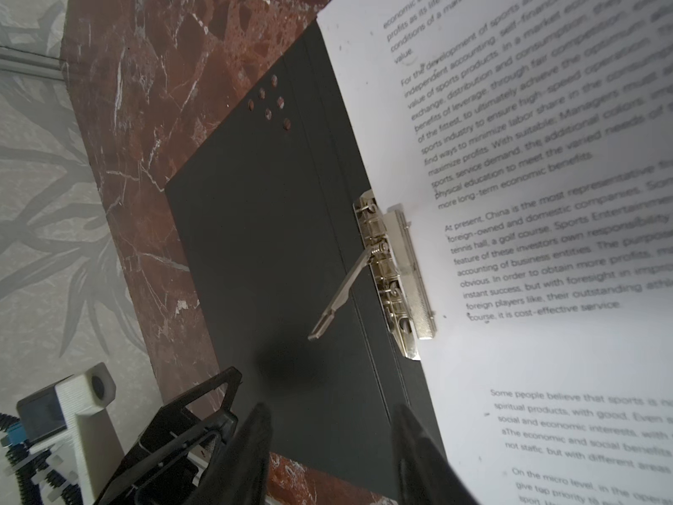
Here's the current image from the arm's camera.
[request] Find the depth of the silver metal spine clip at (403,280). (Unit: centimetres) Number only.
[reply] 16.7
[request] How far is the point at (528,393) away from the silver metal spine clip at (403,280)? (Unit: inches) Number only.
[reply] 3.0
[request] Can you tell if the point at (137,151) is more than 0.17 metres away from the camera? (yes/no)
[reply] Yes
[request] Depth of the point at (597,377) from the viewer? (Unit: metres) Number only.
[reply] 0.123
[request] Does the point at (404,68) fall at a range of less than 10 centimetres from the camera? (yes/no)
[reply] No
